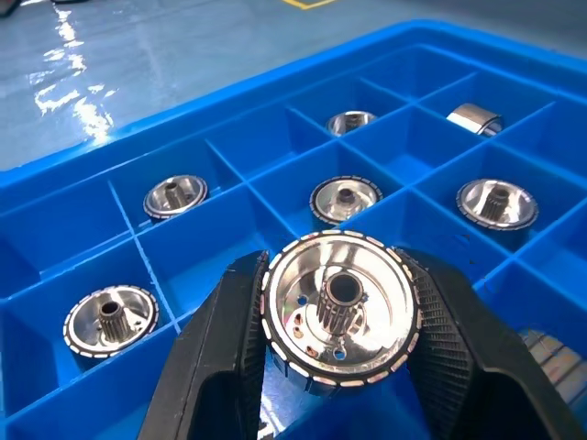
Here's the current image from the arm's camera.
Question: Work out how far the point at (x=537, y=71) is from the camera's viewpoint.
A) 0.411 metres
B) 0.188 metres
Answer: B) 0.188 metres

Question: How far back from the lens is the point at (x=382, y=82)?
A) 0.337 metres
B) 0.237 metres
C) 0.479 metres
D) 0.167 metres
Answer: B) 0.237 metres

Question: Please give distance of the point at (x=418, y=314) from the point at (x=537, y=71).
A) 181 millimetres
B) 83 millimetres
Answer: A) 181 millimetres

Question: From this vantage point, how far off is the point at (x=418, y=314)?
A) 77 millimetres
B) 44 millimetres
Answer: A) 77 millimetres

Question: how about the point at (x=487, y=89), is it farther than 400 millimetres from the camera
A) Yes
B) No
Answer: B) No

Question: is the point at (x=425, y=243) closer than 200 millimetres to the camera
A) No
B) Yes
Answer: B) Yes

